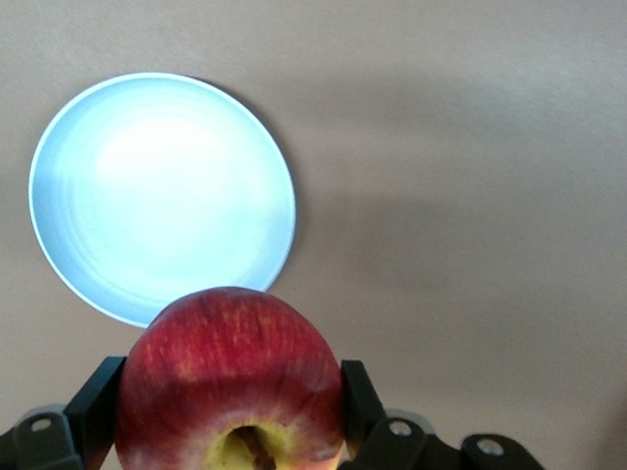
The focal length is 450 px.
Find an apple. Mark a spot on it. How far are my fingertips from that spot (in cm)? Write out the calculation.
Where the fingertips would meet: at (233, 392), depth ≈ 16.4 cm
Apple: at (231, 392), depth ≈ 12.8 cm
Ahead = object depth − fingertip depth = 12.8 − 16.4 = -3.6 cm
Right of the fingertips ≈ 0.2 cm
Down from the fingertips ≈ -1.4 cm
Distance = √(ahead² + right² + down²) = √((-3.6)² + 0.2² + (-1.4)²) = 3.9 cm
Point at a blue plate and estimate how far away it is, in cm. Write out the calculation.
Position in the image: (161, 190)
Opposite edges: (36, 231), (281, 155)
Span in pixels = √((281 − 36)² + (231 − 155)²) = 257 px
True span ≈ 19.9 cm
Distance from the camera = focal length × true span / span in pixels = 450 × 19.9 / 257 = 34.8 cm
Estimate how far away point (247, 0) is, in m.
0.315
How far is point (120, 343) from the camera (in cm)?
40.3
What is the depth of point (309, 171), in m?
0.350
